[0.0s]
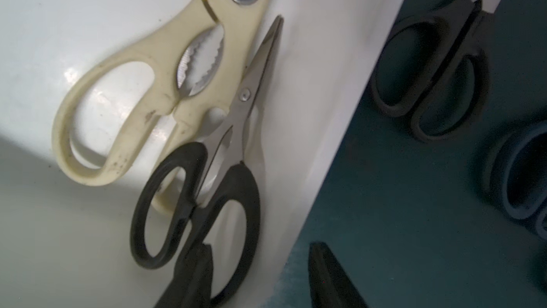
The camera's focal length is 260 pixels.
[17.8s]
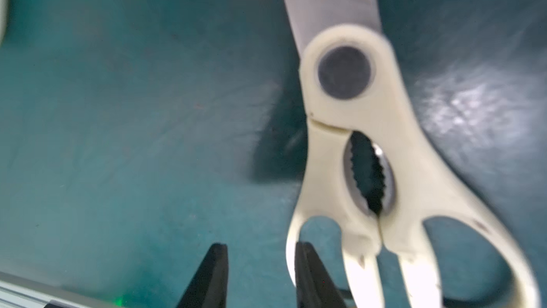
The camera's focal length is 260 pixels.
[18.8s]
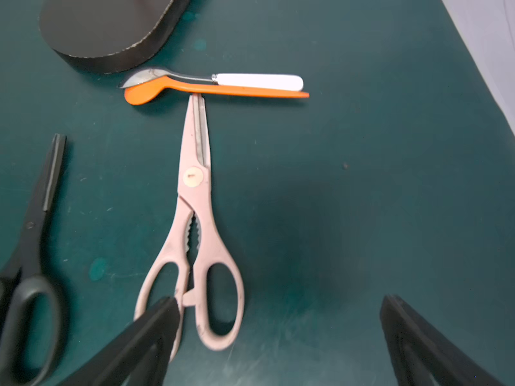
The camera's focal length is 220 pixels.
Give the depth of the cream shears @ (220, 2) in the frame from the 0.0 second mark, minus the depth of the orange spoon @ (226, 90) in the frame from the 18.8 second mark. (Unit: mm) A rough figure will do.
-100
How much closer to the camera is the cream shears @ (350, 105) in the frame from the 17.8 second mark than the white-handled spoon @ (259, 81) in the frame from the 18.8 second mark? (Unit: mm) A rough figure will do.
143
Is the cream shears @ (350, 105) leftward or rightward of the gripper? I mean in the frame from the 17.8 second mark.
right
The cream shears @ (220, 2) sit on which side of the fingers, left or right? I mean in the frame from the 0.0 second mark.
left
